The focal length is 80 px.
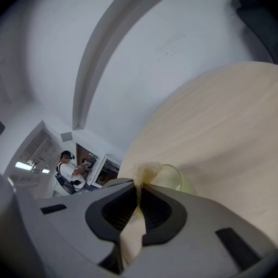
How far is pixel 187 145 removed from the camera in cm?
23.2

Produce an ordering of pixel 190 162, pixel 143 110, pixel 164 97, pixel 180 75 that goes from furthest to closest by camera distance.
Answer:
1. pixel 143 110
2. pixel 164 97
3. pixel 180 75
4. pixel 190 162

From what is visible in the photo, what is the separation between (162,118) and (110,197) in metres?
0.489

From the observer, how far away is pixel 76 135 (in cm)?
116.4

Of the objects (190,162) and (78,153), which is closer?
(190,162)

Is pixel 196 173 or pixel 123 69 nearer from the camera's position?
pixel 196 173

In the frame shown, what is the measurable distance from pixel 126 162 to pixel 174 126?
13.80 inches

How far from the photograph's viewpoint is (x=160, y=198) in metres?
0.066

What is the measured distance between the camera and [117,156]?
1414 millimetres

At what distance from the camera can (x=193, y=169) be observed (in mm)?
172

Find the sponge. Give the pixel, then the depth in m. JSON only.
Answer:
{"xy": [142, 173], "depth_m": 0.106}

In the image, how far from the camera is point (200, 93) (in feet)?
1.016

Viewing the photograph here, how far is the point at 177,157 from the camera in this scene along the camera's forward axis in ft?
0.764

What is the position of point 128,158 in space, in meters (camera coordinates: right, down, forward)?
(-0.064, 0.125, 0.509)

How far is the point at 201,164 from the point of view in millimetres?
162

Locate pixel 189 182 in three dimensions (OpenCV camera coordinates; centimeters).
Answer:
(11.7, 10.0, 15.9)

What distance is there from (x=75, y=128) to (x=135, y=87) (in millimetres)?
1172

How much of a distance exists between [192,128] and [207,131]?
6.0cm
